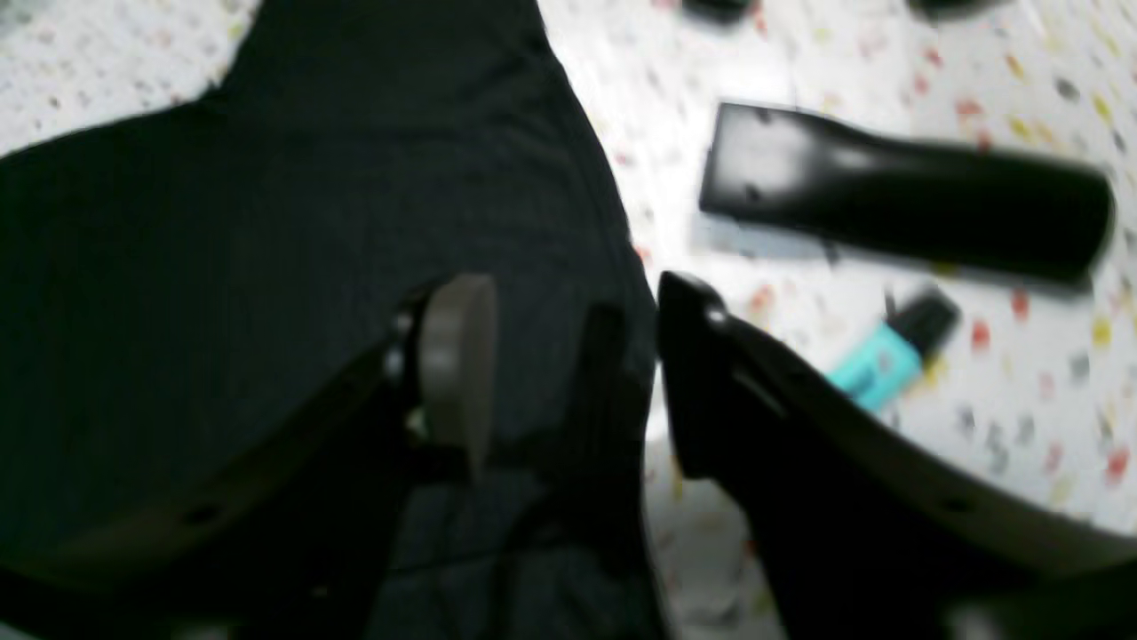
Query: Tell me if the long black bar at x=897, y=210 is wider than 6.8 centimetres.
Result: Nope.
Query: how big is the long black bar at x=897, y=210 lengthwise
Answer in a sentence.
Result: Measured along its longest side, the long black bar at x=897, y=210 is about 17.4 centimetres.
